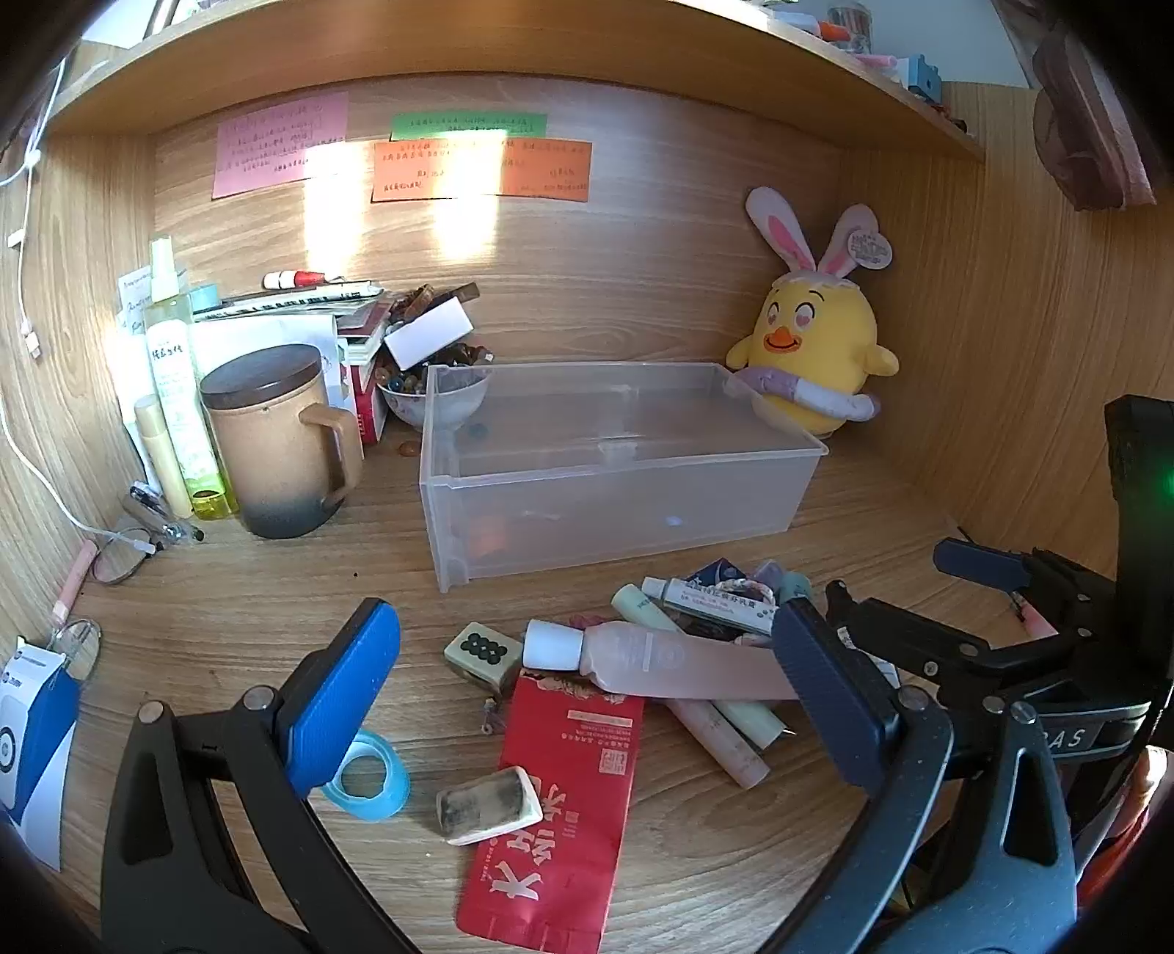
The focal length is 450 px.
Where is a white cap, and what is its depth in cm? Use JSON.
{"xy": [552, 647], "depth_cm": 17.4}
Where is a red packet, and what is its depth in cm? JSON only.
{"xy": [569, 756], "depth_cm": 15.3}
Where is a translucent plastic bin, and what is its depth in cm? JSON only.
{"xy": [577, 488], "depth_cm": 23.3}
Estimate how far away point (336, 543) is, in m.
0.27
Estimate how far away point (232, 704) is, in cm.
15.4
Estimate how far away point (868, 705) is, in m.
0.06
